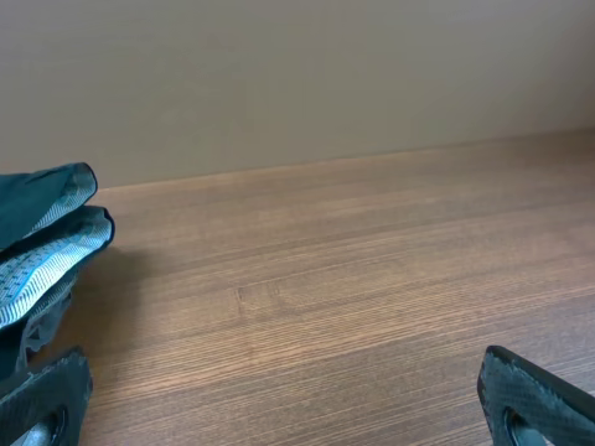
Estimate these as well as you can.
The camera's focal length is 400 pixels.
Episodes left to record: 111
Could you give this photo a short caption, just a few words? Dark teal fabric on a wooden surface
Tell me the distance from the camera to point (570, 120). The distance from the camera to point (570, 120) comes out to 30.7 inches.
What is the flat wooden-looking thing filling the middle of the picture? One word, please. Table
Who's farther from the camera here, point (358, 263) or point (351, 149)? Seen from the camera, of point (358, 263) and point (351, 149) the further one is point (351, 149).
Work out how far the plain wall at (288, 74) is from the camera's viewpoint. The plain wall at (288, 74) has a depth from the camera of 22.5 inches.
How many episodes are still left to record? There are 111 episodes left to record.
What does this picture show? A mostly empty brown wood-grain surface meets a plain wall, with folded dark teal fabric at the left edge and two dark gripper fingers in the bottom corners.
